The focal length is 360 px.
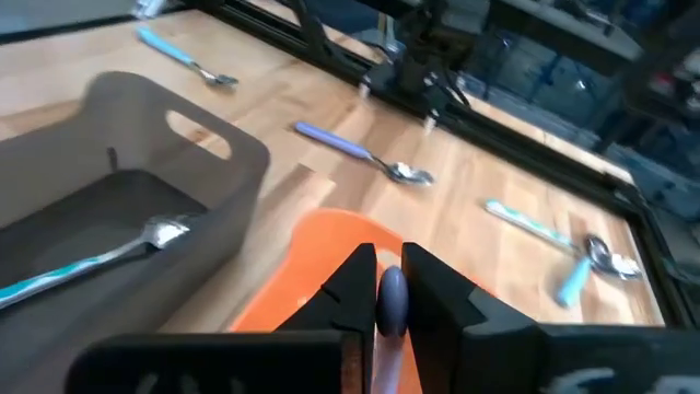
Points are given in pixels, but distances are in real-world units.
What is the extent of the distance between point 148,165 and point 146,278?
0.530ft

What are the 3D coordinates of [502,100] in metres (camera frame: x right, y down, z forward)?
(1.387, -0.932, 3.379)

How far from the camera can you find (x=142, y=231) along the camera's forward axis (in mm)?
248

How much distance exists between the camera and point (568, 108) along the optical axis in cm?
338.7

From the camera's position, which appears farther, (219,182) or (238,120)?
(238,120)

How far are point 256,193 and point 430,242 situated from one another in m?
0.18

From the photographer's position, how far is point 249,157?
244 mm

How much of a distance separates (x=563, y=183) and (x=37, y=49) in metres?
0.66

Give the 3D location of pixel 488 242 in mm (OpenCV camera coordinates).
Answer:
(136, 46, 368)

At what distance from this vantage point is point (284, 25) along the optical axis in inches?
22.78

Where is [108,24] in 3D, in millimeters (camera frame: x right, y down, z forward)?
(-317, -221, 450)

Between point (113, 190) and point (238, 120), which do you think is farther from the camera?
point (238, 120)

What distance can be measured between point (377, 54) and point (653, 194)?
3.20 meters

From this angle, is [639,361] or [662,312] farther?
[662,312]

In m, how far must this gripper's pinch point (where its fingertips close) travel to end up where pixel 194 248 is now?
0.13

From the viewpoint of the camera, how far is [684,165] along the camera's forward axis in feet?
9.28

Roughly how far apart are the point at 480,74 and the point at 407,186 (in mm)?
3559

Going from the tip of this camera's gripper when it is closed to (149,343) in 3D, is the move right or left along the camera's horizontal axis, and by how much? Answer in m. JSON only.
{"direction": "left", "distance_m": 0.031}

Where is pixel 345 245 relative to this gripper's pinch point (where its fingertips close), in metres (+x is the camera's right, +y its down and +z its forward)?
(-0.018, 0.012, 0.120)

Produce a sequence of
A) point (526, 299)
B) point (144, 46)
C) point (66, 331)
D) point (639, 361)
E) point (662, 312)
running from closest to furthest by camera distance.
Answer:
1. point (639, 361)
2. point (66, 331)
3. point (526, 299)
4. point (662, 312)
5. point (144, 46)

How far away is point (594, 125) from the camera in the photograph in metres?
3.19

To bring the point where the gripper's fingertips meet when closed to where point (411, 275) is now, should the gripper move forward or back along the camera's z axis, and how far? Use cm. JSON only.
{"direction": "back", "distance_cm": 2.2}

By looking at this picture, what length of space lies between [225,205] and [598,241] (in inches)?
16.54

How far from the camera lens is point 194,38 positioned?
0.49 meters

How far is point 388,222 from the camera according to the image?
1.130ft

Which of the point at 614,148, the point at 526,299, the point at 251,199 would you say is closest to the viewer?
the point at 251,199

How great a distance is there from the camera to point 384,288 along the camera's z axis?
0.299 ft
